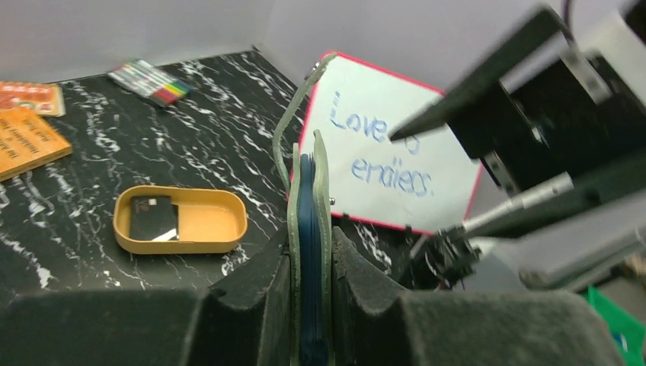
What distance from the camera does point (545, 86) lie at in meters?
0.221

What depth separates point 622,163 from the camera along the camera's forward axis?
0.613 feet

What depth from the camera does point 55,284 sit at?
41.6cm

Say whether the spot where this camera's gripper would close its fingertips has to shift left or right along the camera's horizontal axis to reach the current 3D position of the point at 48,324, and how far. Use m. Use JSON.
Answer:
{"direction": "left", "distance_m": 0.023}

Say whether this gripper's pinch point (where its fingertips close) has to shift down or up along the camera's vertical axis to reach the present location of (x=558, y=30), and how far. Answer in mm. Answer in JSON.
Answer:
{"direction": "up", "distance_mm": 110}

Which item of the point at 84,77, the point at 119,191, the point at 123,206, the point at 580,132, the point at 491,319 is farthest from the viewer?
the point at 84,77

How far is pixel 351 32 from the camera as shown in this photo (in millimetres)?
837

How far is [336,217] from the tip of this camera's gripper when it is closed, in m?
0.542

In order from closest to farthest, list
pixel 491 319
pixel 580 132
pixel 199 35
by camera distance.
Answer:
pixel 491 319
pixel 580 132
pixel 199 35

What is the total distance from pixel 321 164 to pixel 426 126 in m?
0.125

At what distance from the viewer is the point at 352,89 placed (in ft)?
2.046

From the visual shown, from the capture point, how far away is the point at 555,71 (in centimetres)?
21.5

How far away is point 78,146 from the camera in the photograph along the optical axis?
1.815ft

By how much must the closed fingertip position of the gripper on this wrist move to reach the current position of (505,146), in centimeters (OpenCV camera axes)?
(14.3, -4.7, 9.5)

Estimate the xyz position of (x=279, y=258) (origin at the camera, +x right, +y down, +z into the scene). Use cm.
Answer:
(-1.1, 2.1, 9.6)

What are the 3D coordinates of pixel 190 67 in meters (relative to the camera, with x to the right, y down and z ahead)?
(-0.315, -0.296, 0.817)

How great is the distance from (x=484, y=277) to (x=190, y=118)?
0.749 m

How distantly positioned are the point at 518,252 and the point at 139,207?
84.8 centimetres

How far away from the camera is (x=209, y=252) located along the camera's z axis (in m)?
0.514

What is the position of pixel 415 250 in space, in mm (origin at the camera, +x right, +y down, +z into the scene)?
(211, 137, 704)

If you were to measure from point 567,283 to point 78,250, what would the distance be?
37.99 inches

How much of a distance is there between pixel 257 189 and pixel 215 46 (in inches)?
18.94

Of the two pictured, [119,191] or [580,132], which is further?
[119,191]

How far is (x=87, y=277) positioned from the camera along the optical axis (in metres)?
0.435

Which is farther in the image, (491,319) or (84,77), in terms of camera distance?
(84,77)

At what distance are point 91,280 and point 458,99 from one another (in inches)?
19.17

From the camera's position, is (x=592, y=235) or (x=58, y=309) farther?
(x=592, y=235)
